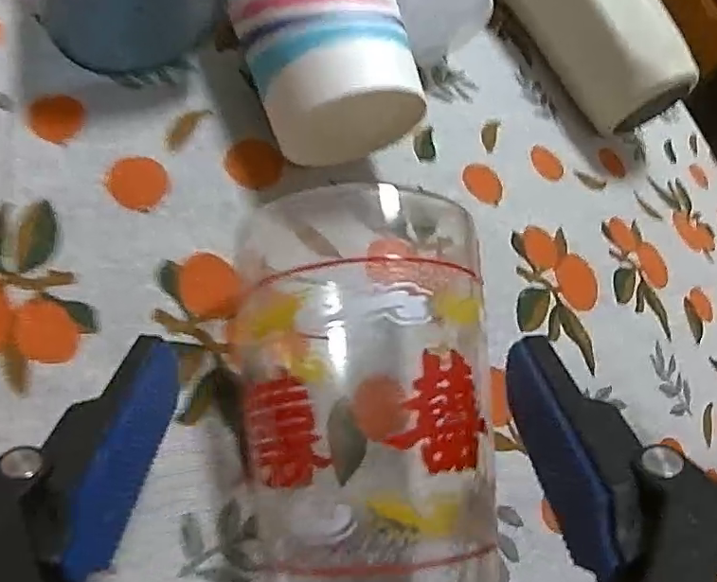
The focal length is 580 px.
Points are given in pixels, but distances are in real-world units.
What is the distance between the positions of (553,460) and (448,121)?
189 millimetres

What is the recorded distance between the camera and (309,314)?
121 mm

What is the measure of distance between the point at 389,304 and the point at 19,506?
79 millimetres

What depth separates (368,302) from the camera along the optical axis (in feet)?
0.390

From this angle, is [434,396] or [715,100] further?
[715,100]

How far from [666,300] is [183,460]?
0.777ft

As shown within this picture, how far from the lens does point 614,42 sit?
0.256 meters

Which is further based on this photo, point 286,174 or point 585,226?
point 585,226

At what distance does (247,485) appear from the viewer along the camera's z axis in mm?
153

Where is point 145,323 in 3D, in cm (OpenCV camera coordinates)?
(-6.0, 1.1, 15.9)

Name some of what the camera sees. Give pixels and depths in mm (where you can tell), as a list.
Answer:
- white striped paper cup (323, 38): 166 mm
- clear glass cup (367, 435)
- cream bottle (589, 20): 261 mm

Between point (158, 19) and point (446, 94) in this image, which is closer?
point (158, 19)

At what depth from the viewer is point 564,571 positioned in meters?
0.179

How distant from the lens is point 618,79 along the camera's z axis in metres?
0.262

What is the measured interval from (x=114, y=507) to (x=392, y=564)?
0.173 ft

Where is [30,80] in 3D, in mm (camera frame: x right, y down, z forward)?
(-116, -70, 171)

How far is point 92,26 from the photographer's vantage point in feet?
0.519

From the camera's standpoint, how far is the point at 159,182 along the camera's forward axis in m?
0.178
